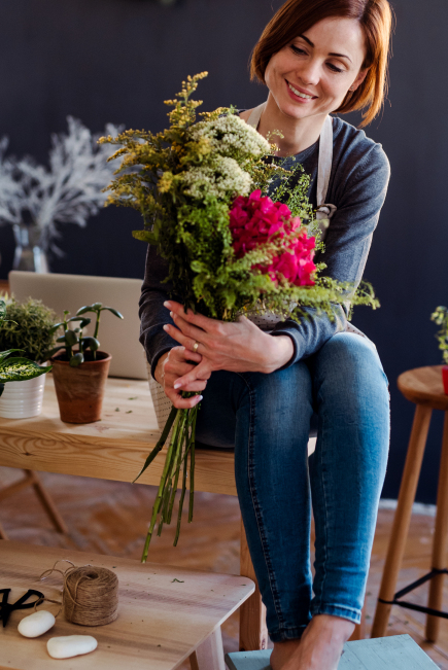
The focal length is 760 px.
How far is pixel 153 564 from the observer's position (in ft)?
5.02

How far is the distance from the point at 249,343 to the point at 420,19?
1935mm

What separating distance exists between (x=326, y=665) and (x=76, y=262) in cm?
243

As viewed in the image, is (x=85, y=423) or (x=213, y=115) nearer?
(x=213, y=115)

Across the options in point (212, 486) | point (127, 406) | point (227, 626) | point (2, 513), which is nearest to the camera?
point (212, 486)

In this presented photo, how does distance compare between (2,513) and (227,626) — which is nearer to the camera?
(227,626)

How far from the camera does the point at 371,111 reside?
5.42 feet

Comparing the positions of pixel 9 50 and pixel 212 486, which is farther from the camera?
pixel 9 50

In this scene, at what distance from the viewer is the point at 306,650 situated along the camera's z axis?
3.78 ft

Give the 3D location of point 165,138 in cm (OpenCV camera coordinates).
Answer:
(-10, -33, 126)

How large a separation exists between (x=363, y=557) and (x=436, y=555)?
94 cm

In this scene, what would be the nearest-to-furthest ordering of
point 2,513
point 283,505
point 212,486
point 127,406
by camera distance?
point 283,505 → point 212,486 → point 127,406 → point 2,513

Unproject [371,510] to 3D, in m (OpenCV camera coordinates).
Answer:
(0.23, 0.28, 1.21)

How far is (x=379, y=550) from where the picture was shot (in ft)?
8.38

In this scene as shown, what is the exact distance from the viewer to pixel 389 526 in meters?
2.75

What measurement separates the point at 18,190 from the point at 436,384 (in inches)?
81.7

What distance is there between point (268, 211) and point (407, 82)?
1823 millimetres

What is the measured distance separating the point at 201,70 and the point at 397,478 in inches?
69.7

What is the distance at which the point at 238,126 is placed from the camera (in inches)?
47.9

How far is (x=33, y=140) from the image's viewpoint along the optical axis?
129 inches

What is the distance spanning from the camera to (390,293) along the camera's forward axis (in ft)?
9.41

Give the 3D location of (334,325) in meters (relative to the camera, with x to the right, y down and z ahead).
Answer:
(0.20, -0.02, 1.39)

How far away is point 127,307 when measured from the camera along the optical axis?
1913 millimetres
